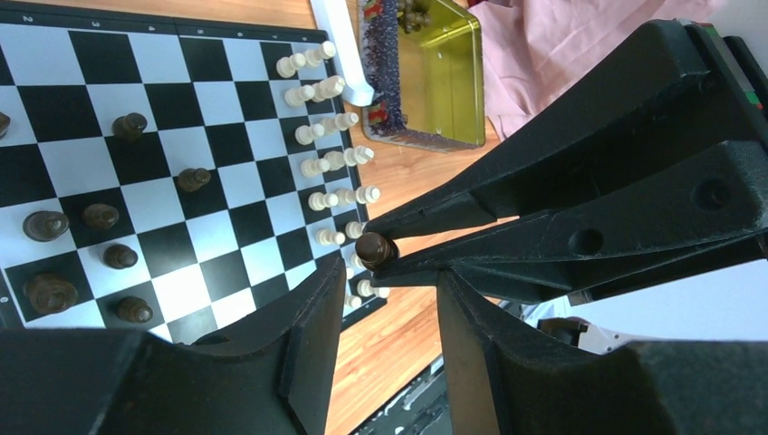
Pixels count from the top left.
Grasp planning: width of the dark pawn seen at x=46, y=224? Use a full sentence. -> A gripper closing on the dark pawn seen at x=46, y=224 needs an opening of about 1.6 centimetres.
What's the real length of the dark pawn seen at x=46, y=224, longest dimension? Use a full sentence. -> At full length, the dark pawn seen at x=46, y=224 measures close to 2.4 centimetres.
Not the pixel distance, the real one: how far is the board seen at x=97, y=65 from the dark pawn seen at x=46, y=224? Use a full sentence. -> Between the board seen at x=97, y=65 and the dark pawn seen at x=46, y=224, the distance is 10.5 centimetres.
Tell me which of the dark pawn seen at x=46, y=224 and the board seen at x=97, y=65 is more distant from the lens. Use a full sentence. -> Between the dark pawn seen at x=46, y=224 and the board seen at x=97, y=65, the more distant from the lens is the board.
